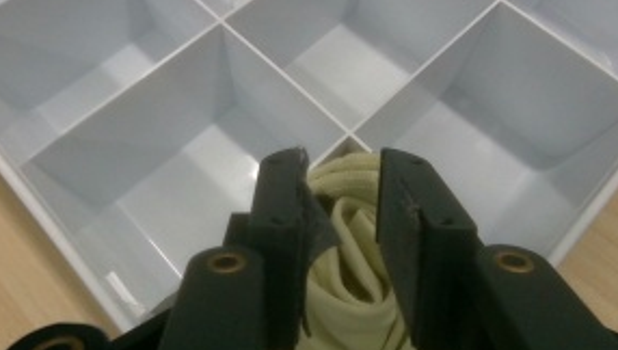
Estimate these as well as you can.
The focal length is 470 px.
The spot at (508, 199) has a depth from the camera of 19.8 cm.
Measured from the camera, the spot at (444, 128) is 20.9 cm away.
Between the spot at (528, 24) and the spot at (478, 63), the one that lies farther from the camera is the spot at (478, 63).
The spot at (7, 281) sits 18.1 cm from the camera.
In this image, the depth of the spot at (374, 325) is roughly 12.4 cm.
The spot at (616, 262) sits 19.2 cm from the camera.
